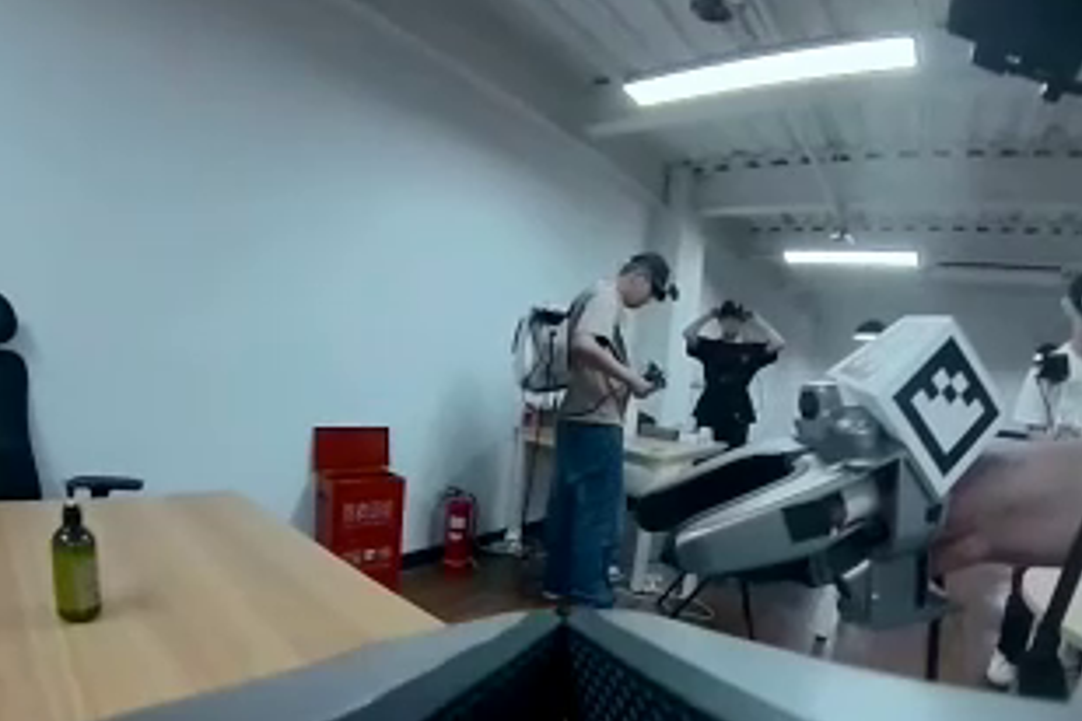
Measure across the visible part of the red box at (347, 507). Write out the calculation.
Real size ≈ 30.8 cm
Edges: (316, 507), (404, 507)
Apparent size = 404 - 316 = 88 px
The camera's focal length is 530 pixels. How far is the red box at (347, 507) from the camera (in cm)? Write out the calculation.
Depth = focal length · real size / apparent size = 530 · 30.8 / 88 = 185.5 cm
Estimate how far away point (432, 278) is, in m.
2.12
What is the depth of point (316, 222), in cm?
167.0
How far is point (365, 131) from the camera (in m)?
1.76
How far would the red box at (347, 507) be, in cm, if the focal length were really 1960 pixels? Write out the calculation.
Depth = focal length · real size / apparent size = 1960 · 30.8 / 88 = 686.0 cm
